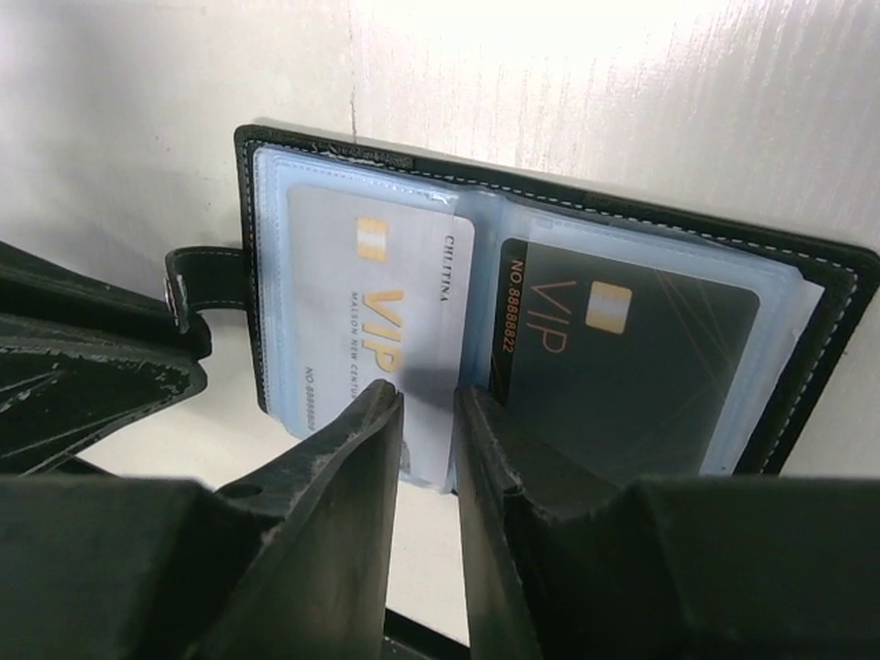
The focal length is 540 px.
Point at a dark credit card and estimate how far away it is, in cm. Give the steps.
Pixel: (615, 354)
Edge pixels: (494, 343), (726, 395)
Apparent size = √((726 − 494)² + (395 − 343)²) = 238 px
Physical size ≈ 5.6 cm
Distance = focal length × physical size / apparent size = 540 × 5.6 / 238 = 12.7 cm
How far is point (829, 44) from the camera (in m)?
0.103
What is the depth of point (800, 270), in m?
0.110
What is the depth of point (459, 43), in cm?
12.8
